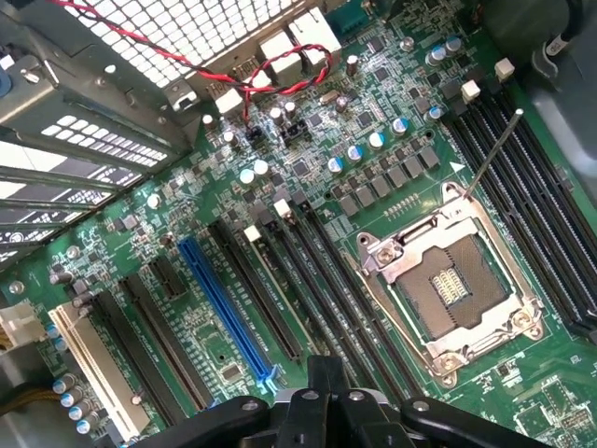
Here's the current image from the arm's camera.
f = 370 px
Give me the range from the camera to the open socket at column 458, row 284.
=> Its depth is about 20.9 cm.
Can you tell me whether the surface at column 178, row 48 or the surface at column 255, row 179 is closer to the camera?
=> The nearer one is the surface at column 178, row 48.
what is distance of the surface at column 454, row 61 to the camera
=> 20.6 cm.
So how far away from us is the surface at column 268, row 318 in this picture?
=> Roughly 21.3 cm.
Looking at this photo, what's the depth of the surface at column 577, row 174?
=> 20.2 cm.
